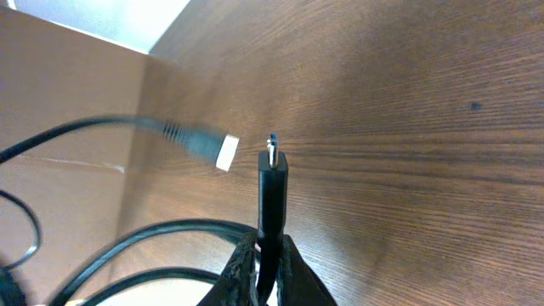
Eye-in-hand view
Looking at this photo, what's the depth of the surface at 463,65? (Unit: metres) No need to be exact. The surface at 463,65 sits about 0.17 metres away.
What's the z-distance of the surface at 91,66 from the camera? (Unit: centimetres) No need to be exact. Close to 88 centimetres.
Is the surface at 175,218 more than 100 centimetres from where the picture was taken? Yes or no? No.
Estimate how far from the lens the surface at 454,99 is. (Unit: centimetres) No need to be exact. Depth: 17 centimetres.
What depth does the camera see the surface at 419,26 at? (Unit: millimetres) Maybe 196 millimetres.
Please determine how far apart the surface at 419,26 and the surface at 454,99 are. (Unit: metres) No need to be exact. Around 0.06 metres, point to point.
